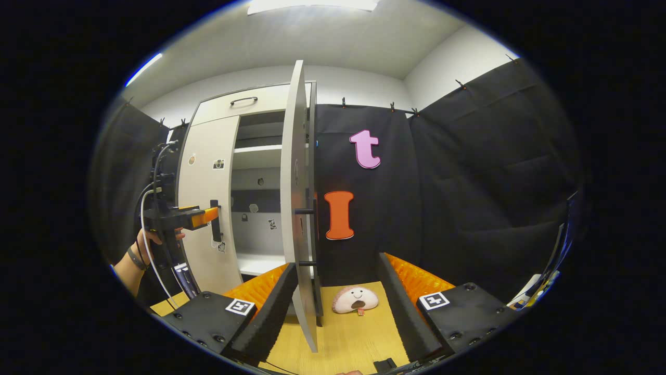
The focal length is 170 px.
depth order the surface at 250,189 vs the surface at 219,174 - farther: The surface at 250,189.
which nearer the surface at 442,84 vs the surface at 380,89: The surface at 442,84.
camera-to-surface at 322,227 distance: 37.5 cm.
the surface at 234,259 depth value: 17.6 cm.
